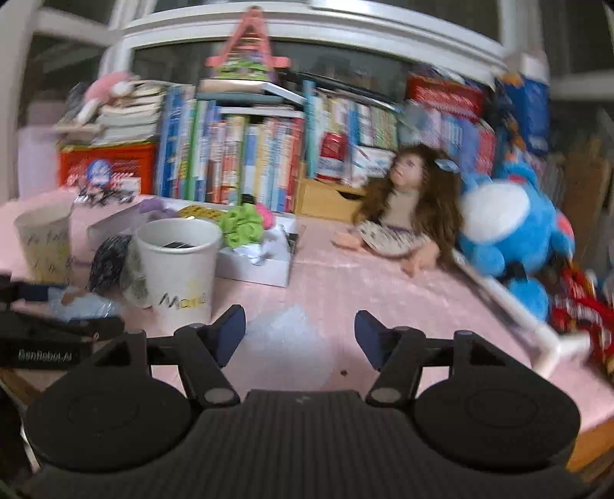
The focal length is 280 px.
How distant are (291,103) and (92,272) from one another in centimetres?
56.4

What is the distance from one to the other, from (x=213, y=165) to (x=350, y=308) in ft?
1.719

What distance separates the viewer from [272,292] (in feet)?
1.098

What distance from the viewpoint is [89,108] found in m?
0.542

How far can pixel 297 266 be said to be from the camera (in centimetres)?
40.9

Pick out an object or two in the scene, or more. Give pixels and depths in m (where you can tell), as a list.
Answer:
- white box (265, 269): 0.340 m
- white foam block (284, 346)

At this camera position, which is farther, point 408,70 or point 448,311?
point 408,70

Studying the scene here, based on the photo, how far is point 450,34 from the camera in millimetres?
605

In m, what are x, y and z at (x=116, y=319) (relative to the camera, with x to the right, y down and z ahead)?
(-0.145, 0.058, 0.184)

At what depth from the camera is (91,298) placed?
0.623ft

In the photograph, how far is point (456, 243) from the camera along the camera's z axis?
441 millimetres

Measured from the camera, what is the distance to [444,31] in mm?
606

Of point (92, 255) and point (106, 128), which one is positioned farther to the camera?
point (106, 128)

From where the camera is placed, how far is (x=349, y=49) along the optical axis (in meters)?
0.733

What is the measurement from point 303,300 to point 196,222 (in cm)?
15.0

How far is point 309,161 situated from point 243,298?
17.74 inches

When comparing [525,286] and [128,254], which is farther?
[525,286]

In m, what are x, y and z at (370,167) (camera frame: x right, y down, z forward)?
(0.155, -0.178, 0.634)
